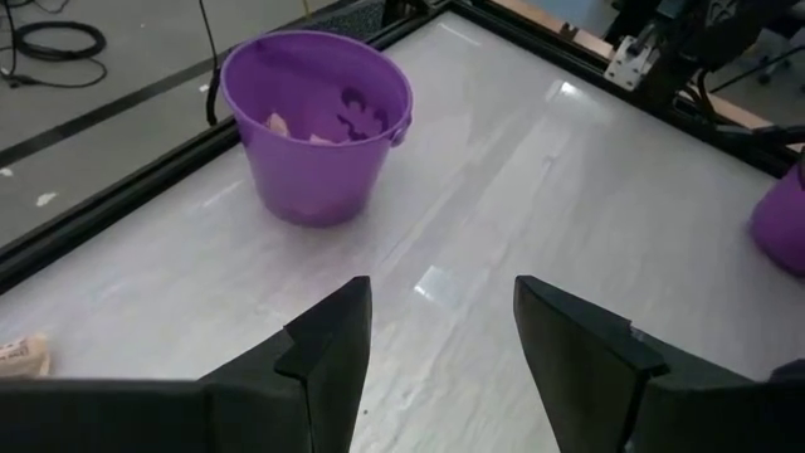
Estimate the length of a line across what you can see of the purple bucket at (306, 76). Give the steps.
Physical size ≈ 16.8 cm
Edges: (296, 31), (359, 212)
Apparent size = sqrt((359 - 296)^2 + (212 - 31)^2) = 192 px
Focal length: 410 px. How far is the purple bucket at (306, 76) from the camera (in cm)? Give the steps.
Depth = focal length * physical size / apparent size = 410 * 16.8 / 192 = 35.9 cm
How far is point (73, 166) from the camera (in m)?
1.355
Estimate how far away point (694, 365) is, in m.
0.061
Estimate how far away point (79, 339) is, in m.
0.281
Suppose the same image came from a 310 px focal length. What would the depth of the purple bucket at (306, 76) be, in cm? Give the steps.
Depth = focal length * physical size / apparent size = 310 * 16.8 / 192 = 27.1 cm
